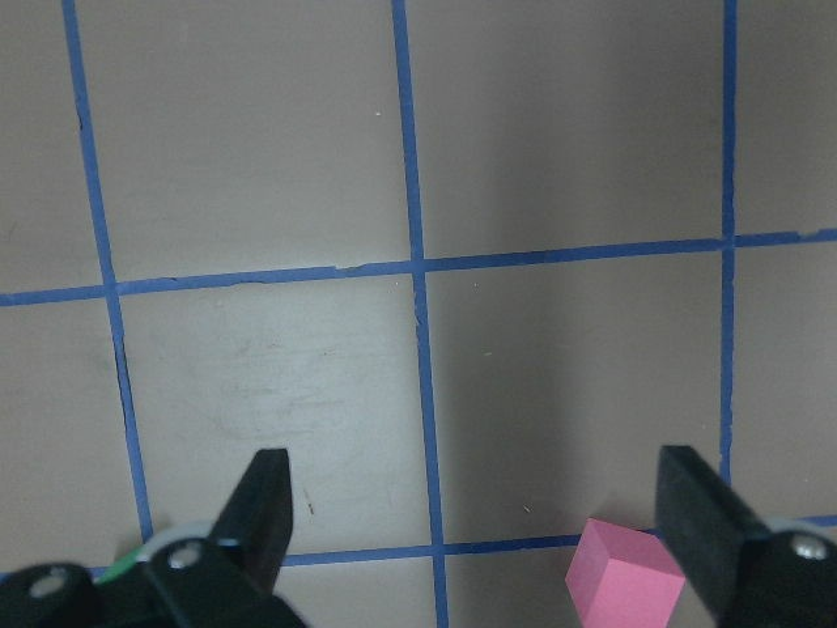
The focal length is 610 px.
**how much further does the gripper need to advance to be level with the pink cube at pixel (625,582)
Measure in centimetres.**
Approx. 25.2 cm.

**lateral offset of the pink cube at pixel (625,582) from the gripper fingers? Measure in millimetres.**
127 mm to the right.

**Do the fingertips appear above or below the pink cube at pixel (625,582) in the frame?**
Above.

